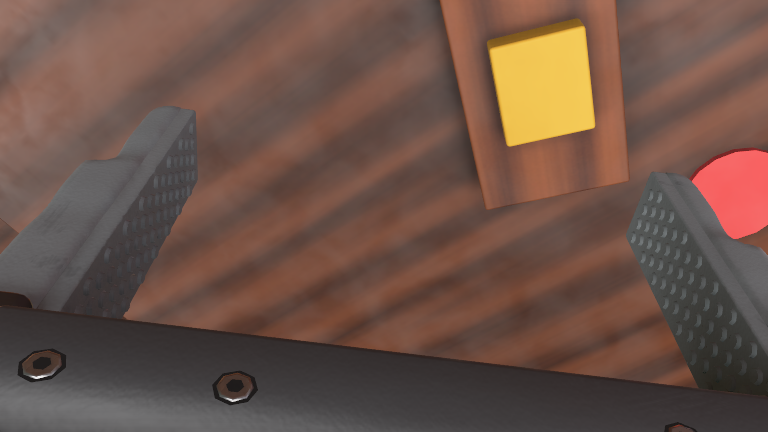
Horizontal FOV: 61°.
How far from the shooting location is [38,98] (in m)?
0.418

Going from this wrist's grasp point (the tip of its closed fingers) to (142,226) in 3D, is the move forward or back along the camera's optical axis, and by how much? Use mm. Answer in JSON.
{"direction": "back", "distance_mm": 37}

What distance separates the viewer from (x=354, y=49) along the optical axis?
0.394 m

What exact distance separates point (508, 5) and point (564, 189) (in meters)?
0.121

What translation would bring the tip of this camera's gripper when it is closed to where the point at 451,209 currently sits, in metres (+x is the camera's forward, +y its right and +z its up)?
(0.289, 0.038, -0.006)

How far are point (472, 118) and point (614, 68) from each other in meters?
0.082

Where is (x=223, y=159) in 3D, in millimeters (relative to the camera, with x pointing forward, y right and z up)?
(438, -107, 38)

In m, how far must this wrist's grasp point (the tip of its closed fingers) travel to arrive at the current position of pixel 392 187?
0.281

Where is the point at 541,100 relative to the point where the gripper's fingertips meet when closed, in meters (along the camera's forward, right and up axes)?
(0.194, 0.077, 0.053)

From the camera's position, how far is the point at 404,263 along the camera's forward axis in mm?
480

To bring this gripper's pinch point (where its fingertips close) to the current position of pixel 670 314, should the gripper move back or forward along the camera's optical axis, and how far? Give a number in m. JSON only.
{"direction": "back", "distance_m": 0.022}

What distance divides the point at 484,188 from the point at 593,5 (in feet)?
0.403

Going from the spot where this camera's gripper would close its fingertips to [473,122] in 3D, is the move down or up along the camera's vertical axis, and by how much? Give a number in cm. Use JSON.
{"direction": "up", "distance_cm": 4.5}

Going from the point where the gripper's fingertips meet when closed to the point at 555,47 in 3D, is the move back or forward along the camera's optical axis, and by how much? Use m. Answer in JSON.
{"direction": "forward", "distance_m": 0.178}

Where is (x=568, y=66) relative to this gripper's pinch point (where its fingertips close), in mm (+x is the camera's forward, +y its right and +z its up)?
(183, 89, 69)

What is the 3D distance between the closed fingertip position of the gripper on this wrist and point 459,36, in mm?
214

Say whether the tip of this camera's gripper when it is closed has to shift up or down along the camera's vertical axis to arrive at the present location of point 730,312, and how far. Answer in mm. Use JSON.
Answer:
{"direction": "down", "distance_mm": 28}

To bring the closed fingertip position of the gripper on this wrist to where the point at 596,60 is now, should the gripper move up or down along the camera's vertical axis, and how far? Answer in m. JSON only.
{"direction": "up", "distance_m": 0.076}

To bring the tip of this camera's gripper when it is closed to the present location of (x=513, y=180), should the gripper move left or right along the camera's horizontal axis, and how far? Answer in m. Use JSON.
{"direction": "right", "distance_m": 0.071}

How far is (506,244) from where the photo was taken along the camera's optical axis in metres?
0.468
